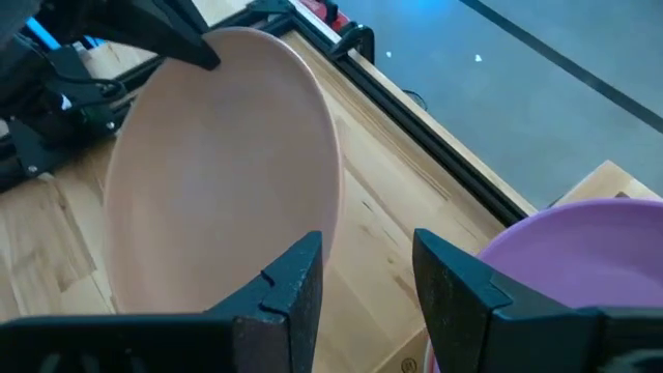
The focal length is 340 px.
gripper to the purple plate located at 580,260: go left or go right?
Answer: The purple plate located at 580,260? right.
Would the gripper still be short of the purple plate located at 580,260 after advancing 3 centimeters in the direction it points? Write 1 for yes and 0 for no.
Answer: 1
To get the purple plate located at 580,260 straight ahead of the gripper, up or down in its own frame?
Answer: Move the gripper down.
